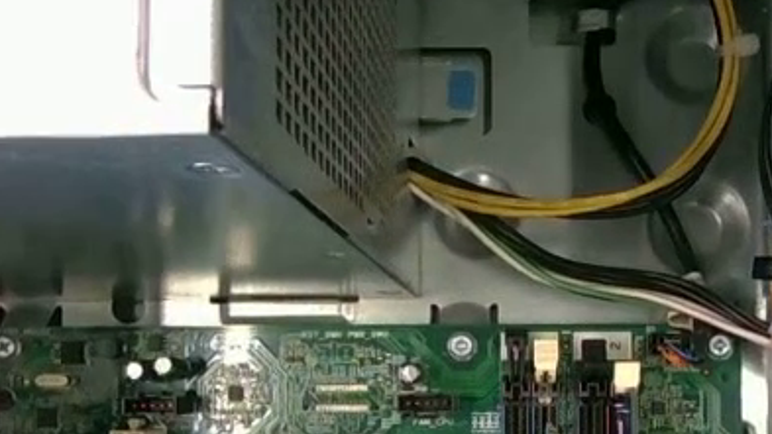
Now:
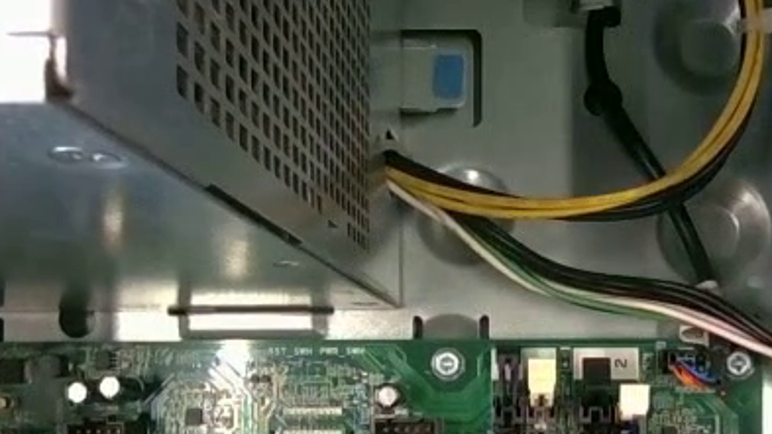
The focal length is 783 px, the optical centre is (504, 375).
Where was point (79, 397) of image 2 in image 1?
[136, 375]
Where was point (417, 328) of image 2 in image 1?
[434, 315]
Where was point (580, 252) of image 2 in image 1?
[580, 247]
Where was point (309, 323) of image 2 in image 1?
[336, 309]
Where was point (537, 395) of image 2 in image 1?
[542, 372]
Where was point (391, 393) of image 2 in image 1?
[413, 371]
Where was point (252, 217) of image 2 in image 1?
[319, 216]
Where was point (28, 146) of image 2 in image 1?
[176, 162]
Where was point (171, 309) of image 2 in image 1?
[213, 297]
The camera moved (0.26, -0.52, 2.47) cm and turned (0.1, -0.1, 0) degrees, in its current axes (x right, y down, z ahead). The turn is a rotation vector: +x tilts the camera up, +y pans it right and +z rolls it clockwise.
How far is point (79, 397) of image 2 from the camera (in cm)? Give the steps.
Same point in image 1: (136, 375)
Lens distortion: small
With the camera's turn undone = (136, 375) rotated by (-0.1, 0.1, 0) degrees = (138, 376)
Disparity in x = 138 - 79 = 59 px
Pixels from centre = 138 - 504 = -366 px
Depth = (focal length * move right - pixels from centre * move ahead) / disparity = (783 * 0.26 - (-366) * 2.47) / 59 = (203.58 - (-904.02)) / 59 = 1107.6 / 59 = 18.8 cm
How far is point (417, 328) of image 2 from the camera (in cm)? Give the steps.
Same point in image 1: (434, 315)
Lens distortion: small
With the camera's turn undone = (434, 315) rotated by (-0.1, 0.1, 0) degrees = (435, 316)
Disparity in x = 435 - 417 = 18 px
Pixels from centre = 435 - 504 = -69 px
Depth = (focal length * move right - pixels from centre * move ahead) / disparity = (783 * 0.26 - (-69) * 2.47) / 18 = (203.58 - (-170.43)) / 18 = 374.01 / 18 = 20.8 cm
